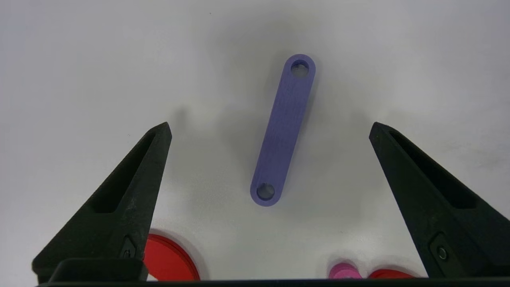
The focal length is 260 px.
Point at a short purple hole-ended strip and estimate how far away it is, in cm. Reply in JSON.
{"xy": [282, 129], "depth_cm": 14.4}
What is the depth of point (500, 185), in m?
0.143
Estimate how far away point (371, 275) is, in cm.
14.4
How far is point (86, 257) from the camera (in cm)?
6.2
